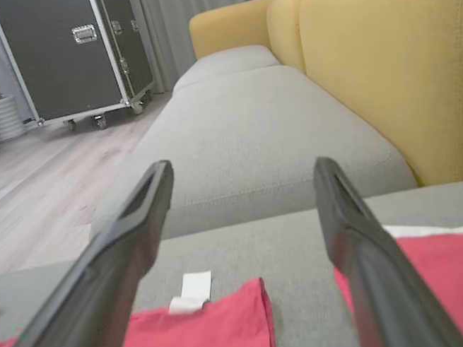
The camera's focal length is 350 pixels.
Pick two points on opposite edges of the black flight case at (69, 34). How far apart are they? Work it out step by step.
True size ≈ 105.4 cm
Endpoints: (8, 54), (134, 14)
Apparent size = sqrt((134 - 8)^2 + (54 - 14)^2) = 132 px
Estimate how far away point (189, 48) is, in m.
3.508
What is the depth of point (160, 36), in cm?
347.4
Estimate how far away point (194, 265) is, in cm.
34.7
